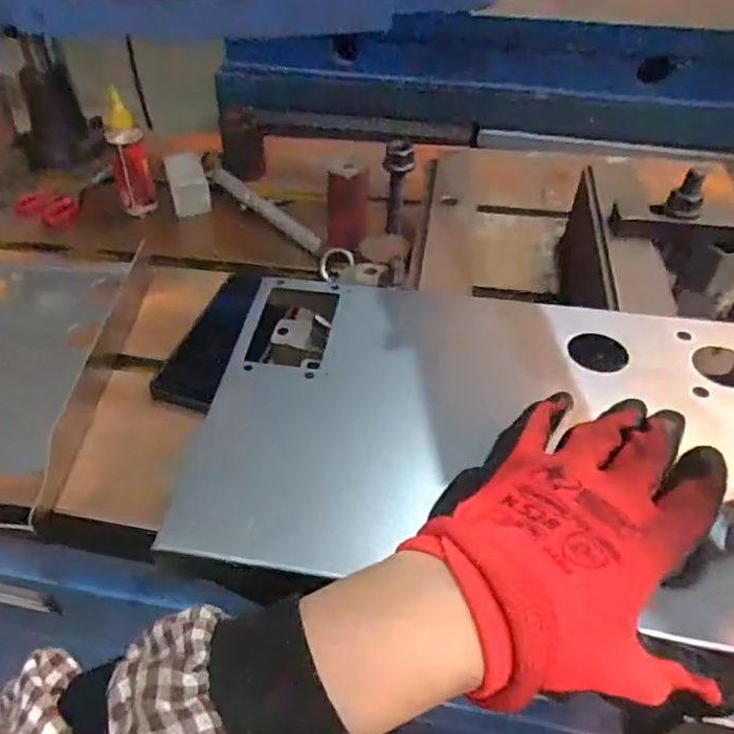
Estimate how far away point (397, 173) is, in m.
0.52
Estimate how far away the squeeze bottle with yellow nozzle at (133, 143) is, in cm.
68.1
